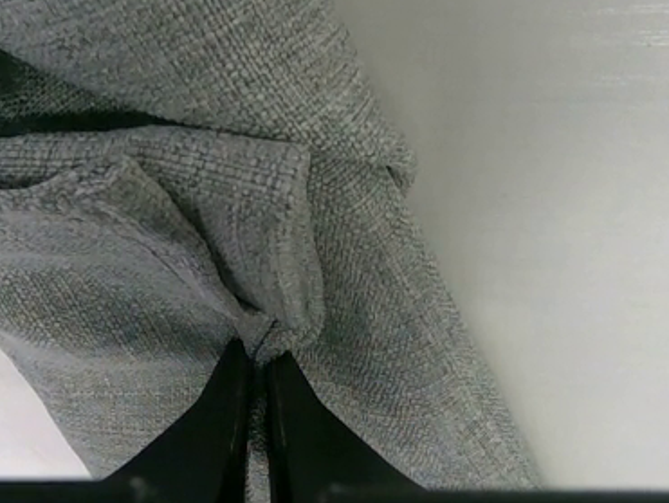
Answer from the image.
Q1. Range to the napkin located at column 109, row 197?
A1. 0.107 meters.

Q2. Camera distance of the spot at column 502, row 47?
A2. 0.103 meters.

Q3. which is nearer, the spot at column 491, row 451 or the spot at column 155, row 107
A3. The spot at column 155, row 107.

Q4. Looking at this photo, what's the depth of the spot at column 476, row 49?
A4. 0.104 meters.

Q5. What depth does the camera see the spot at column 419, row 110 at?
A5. 0.112 meters.

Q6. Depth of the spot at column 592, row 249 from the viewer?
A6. 0.123 meters.

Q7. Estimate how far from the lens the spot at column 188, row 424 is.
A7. 0.098 meters.

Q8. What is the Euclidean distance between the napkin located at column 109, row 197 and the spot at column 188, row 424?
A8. 0.037 meters.

